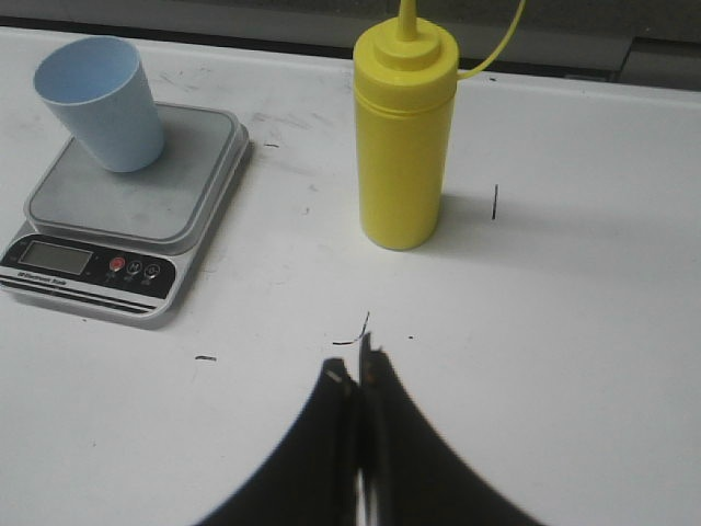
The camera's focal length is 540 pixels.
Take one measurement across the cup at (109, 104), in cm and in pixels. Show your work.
Actual span ≈ 6.5 cm
Edges: (61, 120), (151, 91)
Span in pixels = √((151 - 61)² + (120 - 91)²) = 95 px
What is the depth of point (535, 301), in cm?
40.2
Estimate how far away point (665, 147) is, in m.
0.479
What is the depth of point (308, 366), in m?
0.383
